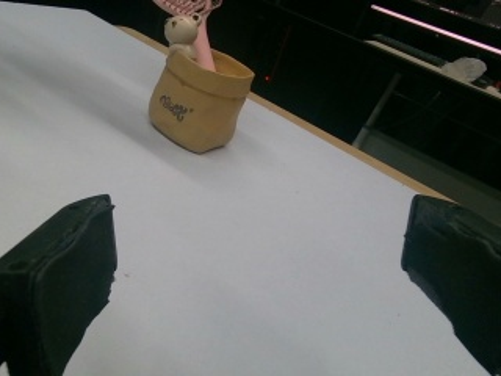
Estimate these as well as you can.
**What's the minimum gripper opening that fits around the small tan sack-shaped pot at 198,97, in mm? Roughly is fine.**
75

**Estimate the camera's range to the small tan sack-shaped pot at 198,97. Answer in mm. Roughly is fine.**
285

